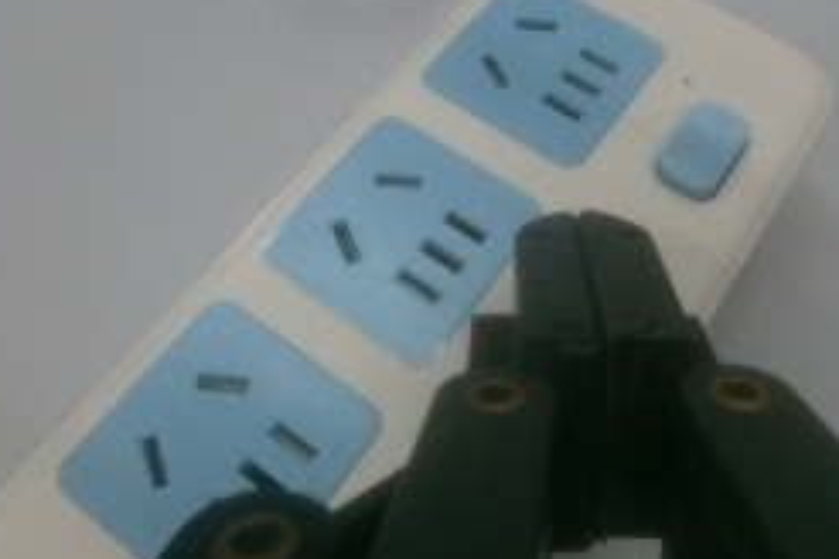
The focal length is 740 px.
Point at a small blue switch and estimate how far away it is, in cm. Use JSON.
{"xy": [700, 155], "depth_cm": 12.8}
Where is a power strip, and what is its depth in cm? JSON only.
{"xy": [588, 97], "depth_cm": 13.4}
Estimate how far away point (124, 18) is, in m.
0.177
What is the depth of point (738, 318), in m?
0.148
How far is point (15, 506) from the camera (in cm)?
10.2
